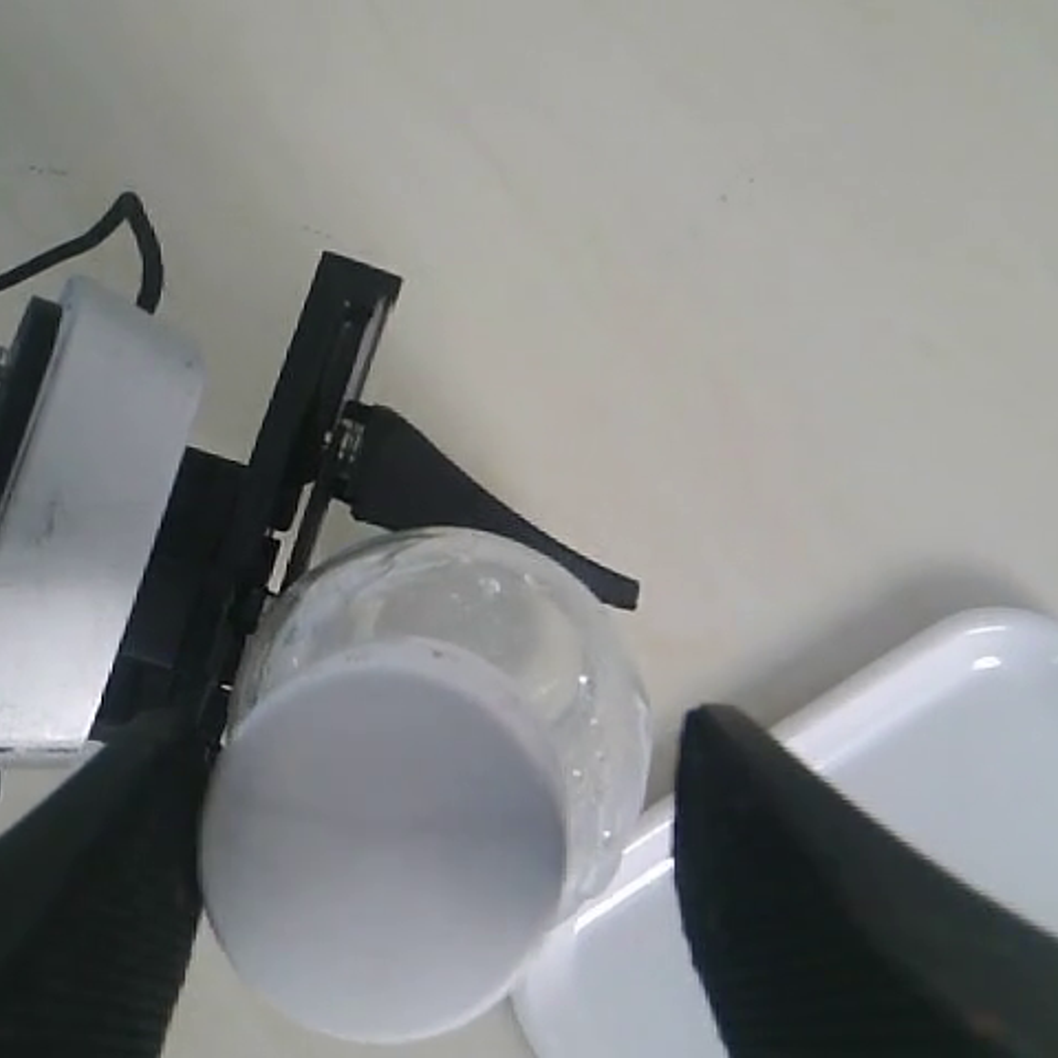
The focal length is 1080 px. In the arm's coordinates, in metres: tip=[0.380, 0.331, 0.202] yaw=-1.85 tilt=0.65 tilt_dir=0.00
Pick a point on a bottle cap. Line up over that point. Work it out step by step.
Bottle cap: pixel (393, 849)
Going straight down, the gripper lands at: (448, 789)
Error right in the image ≈ -0.002 m
Error up in the image ≈ -0.006 m
Image right, in the arm's axes = (cos(yaw), sin(yaw)) = (cos(-1.85), sin(-1.85)) = (-0.276, -0.961)
Image up, in the arm's axes = (-sin(yaw), cos(yaw)) = (0.961, -0.276)
Move = error right * image right + error up * image up = -0.002 * (-0.276, -0.961) + (-0.006) * (0.961, -0.276) = (-0.005, 0.004) m
Goal = tip + move = (0.380, 0.331) + (-0.005, 0.004) = (0.375, 0.335) m
Distance to move = sqrt((-0.005)^2 + 0.004^2) = 0.006 m
Lined up already (within 0.02 m)? 0.006 < 0.02, so yes
